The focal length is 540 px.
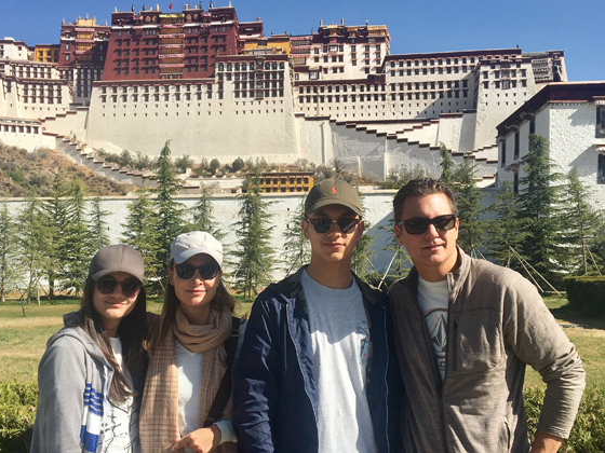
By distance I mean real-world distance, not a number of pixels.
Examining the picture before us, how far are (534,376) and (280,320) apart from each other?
247 inches

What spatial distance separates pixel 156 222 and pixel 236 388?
23.3m

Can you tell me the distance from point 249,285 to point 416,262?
21.4 meters

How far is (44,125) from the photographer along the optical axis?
57584 millimetres

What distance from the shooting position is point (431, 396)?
2.39 m

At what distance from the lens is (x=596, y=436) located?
3.40 meters

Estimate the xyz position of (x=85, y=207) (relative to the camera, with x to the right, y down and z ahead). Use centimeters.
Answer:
(-1193, -104, 2928)

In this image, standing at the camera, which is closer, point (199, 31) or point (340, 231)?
point (340, 231)

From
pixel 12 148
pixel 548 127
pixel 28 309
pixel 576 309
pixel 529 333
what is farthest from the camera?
pixel 12 148

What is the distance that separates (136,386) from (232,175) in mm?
49687

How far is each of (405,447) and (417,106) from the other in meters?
60.1

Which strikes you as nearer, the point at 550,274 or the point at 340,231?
the point at 340,231

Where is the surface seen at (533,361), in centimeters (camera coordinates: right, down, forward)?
(94, 56, 230)

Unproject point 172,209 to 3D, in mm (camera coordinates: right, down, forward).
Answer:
(-6110, -785, 25182)

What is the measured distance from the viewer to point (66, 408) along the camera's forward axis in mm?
2266

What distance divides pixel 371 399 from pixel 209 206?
27.1 m

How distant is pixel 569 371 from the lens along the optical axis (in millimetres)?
2283

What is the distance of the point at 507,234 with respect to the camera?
23.0 meters

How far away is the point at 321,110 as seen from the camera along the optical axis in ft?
197

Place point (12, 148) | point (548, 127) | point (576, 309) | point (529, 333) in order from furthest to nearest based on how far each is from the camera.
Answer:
point (12, 148) > point (548, 127) > point (576, 309) > point (529, 333)

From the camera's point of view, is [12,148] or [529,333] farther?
[12,148]

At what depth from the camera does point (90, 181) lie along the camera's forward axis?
162 ft

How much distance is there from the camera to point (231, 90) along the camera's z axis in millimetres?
57191
